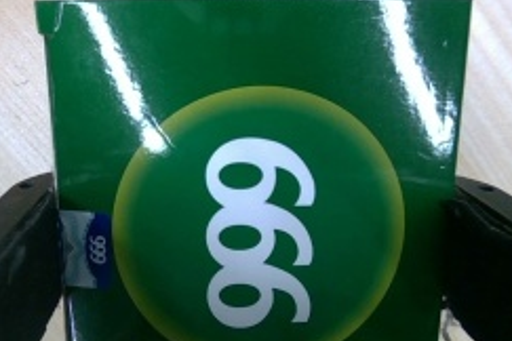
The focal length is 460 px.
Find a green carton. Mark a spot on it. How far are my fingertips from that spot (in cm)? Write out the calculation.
Where the fingertips would meet: at (241, 190), depth ≈ 11.2 cm
Green carton: at (258, 108), depth ≈ 7.2 cm
Ahead = object depth - fingertip depth = 7.2 - 11.2 = -4.0 cm
Right of the fingertips ≈ -0.1 cm
Down from the fingertips ≈ -1.5 cm
Straight-line distance = √(ahead² + right² + down²) = √((-4.0)² + (-0.1)² + (-1.5)²) = 4.3 cm
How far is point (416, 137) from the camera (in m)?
0.073
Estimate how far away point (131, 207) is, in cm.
7.5
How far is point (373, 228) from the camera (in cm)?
7.5
